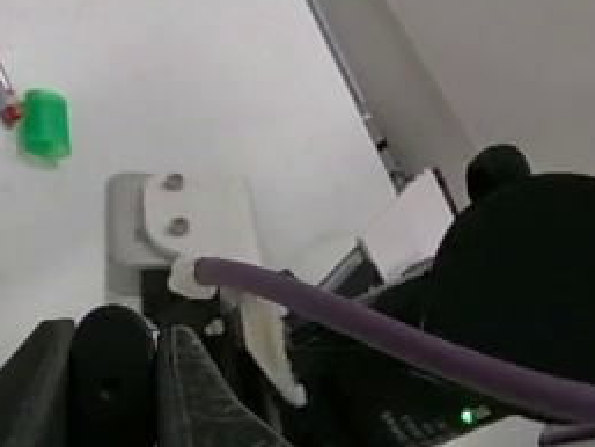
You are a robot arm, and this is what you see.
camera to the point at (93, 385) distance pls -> 0.122 m
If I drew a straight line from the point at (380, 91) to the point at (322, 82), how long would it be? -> 0.132 m
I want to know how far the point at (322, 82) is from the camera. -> 0.774 m
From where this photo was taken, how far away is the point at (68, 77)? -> 0.496 m
